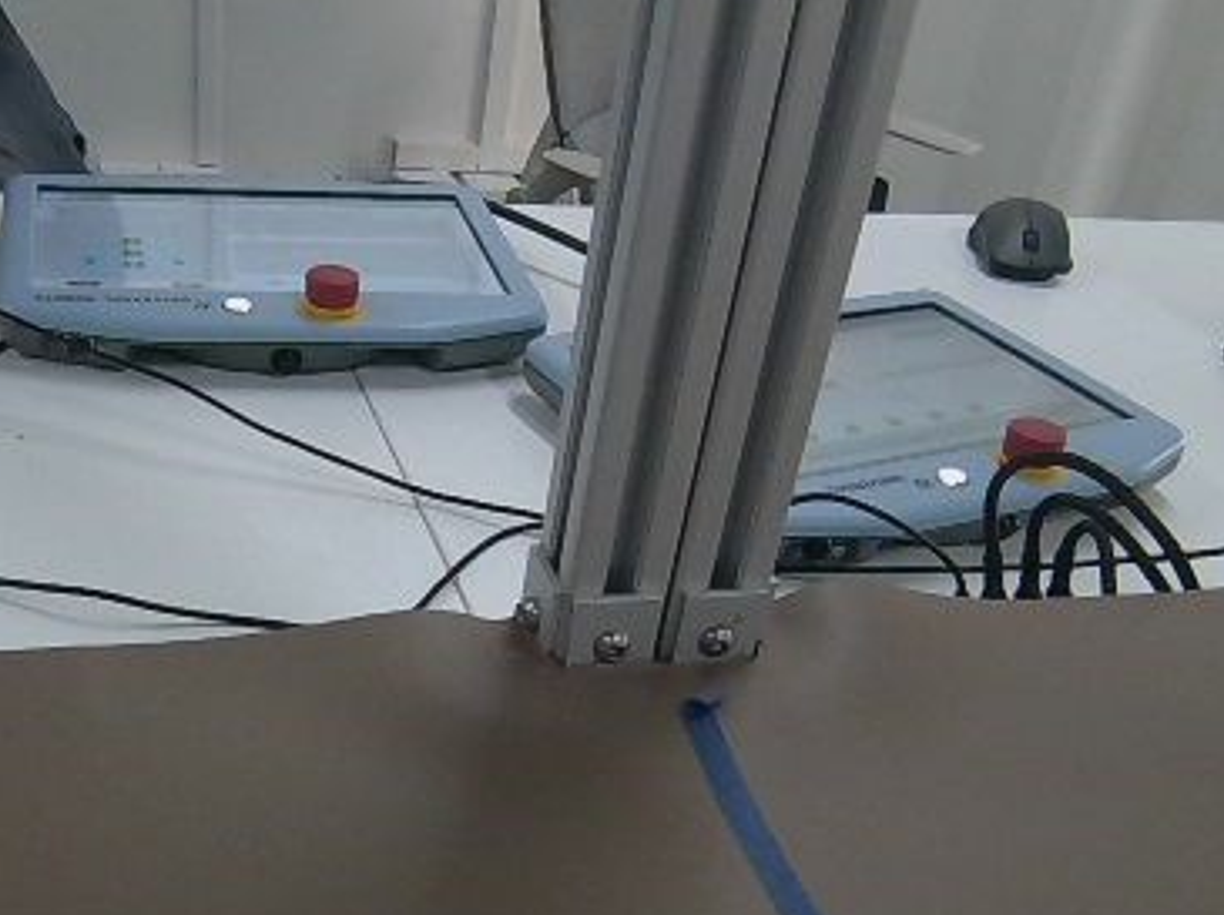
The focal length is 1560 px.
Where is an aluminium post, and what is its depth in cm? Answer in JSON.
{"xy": [699, 269], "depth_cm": 38.1}
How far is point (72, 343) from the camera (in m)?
0.80
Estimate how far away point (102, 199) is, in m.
0.94
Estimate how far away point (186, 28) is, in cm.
217.3
